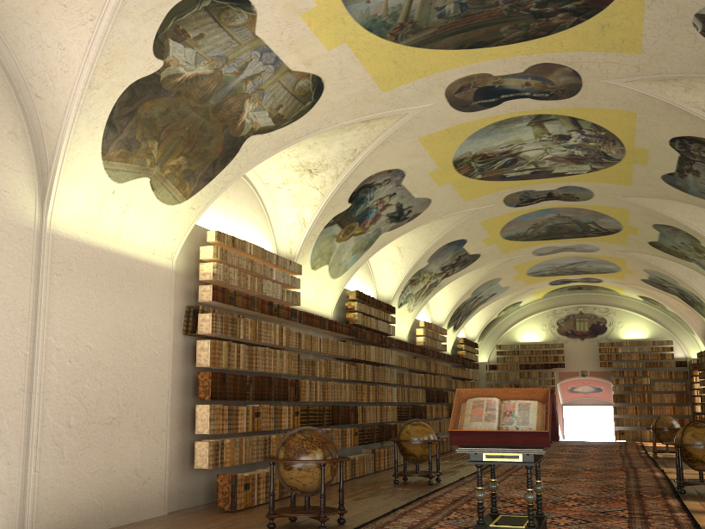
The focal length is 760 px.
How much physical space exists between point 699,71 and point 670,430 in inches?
649

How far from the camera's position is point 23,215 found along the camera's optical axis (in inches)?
384

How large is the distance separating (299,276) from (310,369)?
2.19 metres

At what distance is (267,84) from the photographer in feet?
39.0

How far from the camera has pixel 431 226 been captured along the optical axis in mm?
22618

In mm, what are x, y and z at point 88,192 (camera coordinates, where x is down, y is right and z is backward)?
(-1006, -3701, -10600)

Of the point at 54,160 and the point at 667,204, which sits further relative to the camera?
the point at 667,204

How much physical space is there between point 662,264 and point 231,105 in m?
21.3

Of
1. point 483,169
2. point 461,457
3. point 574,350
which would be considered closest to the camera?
point 483,169

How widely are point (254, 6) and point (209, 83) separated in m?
1.46

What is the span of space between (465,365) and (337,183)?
20692 mm

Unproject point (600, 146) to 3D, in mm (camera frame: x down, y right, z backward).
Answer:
(-2588, 5463, -17070)

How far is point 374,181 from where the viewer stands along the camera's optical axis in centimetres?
1711

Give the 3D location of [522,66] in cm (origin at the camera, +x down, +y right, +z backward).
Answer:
(-340, 293, -1331)

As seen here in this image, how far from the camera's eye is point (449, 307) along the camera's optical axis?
104ft

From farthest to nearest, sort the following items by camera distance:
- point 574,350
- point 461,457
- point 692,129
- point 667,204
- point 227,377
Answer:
1. point 574,350
2. point 461,457
3. point 667,204
4. point 692,129
5. point 227,377

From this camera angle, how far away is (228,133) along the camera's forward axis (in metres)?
12.4

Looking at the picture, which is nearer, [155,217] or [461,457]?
[155,217]

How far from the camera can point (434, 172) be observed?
1808 cm

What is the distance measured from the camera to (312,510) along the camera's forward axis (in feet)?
36.1

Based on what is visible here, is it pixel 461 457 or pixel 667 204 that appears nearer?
pixel 667 204

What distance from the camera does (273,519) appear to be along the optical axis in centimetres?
1077

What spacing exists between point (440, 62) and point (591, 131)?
4.82 metres
